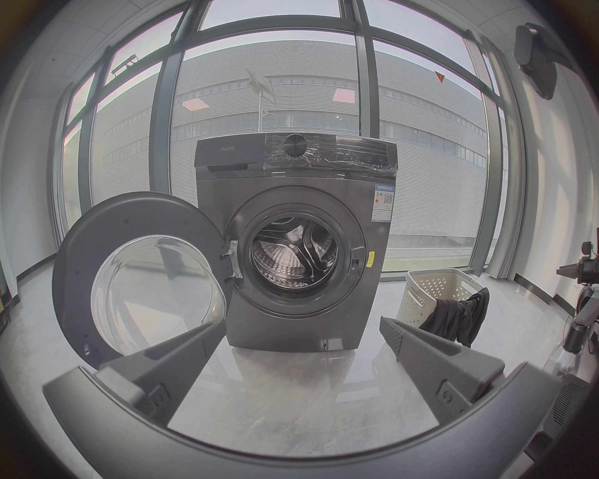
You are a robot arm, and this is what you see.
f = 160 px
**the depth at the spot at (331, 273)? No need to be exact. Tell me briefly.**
The depth is 54 cm.

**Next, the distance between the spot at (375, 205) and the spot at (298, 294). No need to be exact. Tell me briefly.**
Around 38 cm, point to point.

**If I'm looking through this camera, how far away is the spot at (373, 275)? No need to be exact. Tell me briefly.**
It's 51 cm away.

